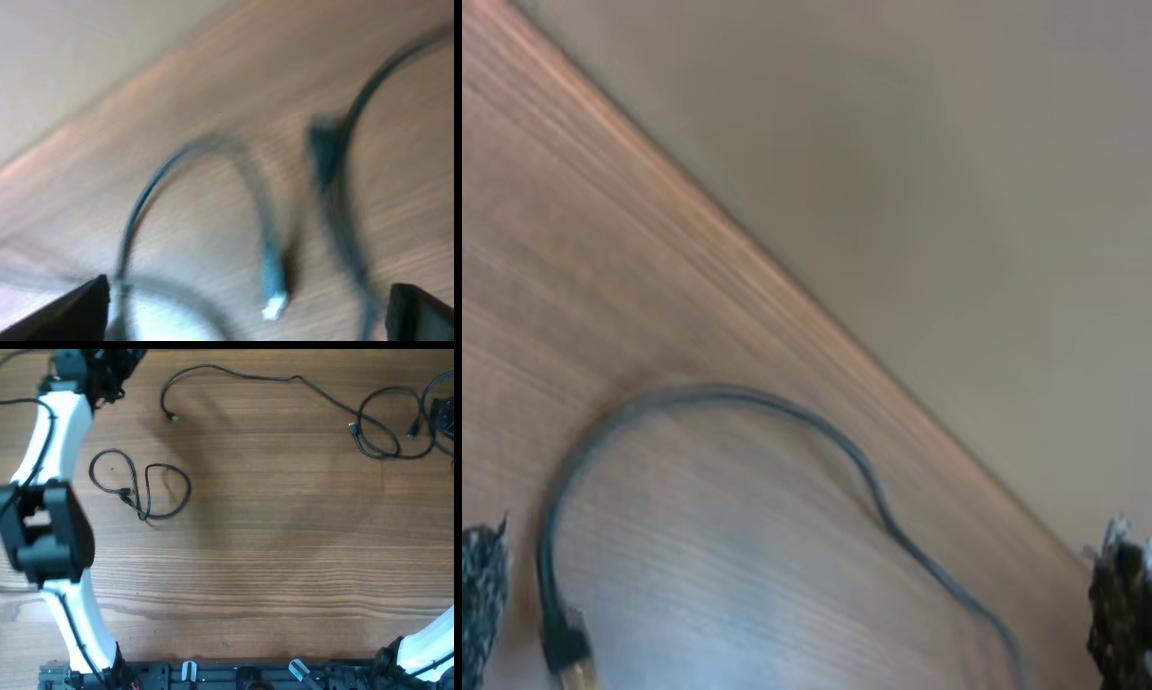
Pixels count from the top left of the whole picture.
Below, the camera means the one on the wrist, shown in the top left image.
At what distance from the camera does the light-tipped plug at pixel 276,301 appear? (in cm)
20.4 centimetres
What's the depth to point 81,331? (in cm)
8.3 centimetres
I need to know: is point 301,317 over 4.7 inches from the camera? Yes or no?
yes
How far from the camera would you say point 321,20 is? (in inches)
10.5 inches
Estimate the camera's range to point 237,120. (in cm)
27.1 centimetres
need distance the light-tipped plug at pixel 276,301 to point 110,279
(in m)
0.137 metres
